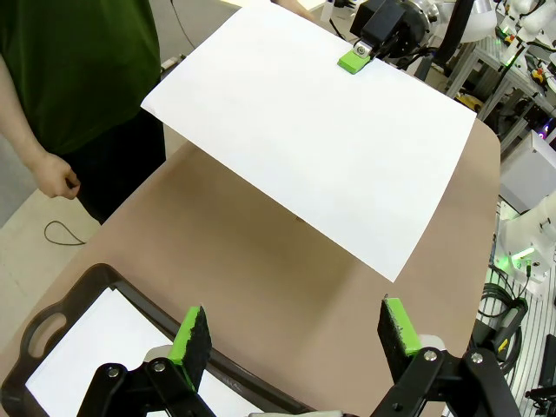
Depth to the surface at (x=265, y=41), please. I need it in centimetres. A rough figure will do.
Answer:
32cm
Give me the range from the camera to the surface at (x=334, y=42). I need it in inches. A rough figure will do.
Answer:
13in
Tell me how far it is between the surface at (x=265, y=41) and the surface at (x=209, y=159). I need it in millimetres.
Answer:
244mm
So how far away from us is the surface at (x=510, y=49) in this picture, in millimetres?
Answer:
1615mm
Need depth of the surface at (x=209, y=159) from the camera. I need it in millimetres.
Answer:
517mm
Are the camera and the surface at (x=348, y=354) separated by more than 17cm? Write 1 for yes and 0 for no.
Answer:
1
